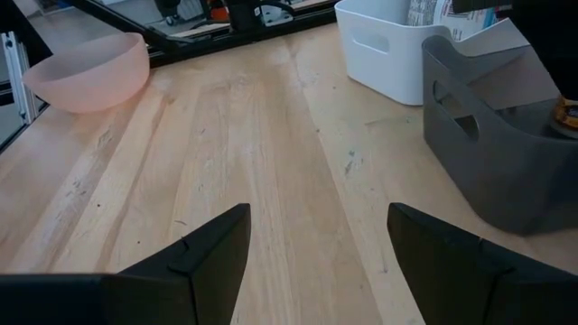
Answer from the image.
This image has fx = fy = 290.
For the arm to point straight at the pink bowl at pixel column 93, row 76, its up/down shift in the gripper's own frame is 3.0 cm up.
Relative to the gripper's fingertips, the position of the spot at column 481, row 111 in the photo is higher.
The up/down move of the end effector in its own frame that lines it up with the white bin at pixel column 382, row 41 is 6.8 cm up.
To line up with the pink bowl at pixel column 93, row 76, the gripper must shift left.
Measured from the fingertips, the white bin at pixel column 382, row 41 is 22.9 cm away.
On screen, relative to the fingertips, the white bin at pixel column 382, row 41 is higher.
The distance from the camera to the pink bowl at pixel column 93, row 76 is 39.0 cm.
